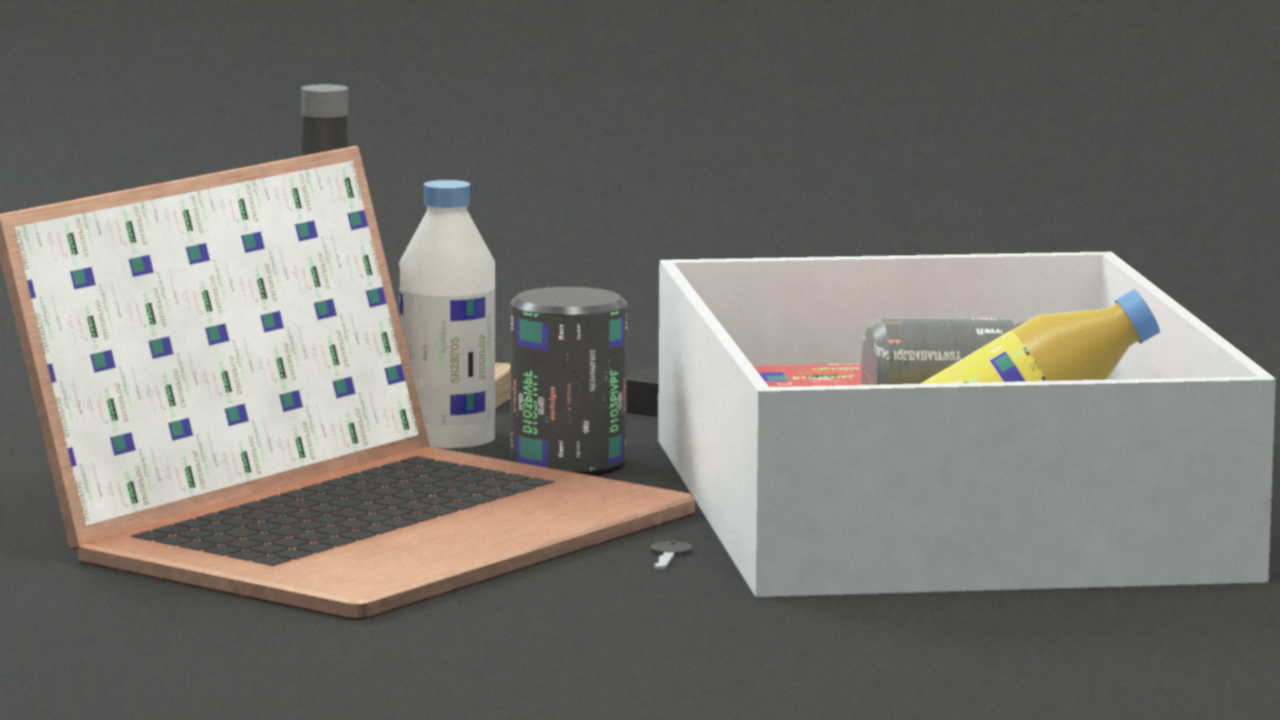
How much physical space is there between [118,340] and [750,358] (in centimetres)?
46.4

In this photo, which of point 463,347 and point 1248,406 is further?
point 463,347

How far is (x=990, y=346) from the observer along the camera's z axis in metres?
2.648

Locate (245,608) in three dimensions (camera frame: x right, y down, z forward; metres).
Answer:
(-0.222, 0.140, 2.548)

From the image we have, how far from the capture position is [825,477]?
2572mm

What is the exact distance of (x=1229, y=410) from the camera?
8.518ft

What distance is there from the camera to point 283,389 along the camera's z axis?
279.8cm

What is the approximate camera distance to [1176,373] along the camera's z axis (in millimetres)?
2791

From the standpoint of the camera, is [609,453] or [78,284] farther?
[609,453]

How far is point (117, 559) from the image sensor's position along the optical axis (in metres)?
2.625

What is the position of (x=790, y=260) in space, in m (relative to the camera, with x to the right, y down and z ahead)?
(0.098, -0.065, 2.948)

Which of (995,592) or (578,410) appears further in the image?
(578,410)

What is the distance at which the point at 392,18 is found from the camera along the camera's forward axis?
16.406ft

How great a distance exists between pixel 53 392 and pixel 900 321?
508 millimetres

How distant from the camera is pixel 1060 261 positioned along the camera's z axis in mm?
2973

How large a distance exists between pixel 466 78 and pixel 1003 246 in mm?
1027

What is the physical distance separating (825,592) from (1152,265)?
3.499ft

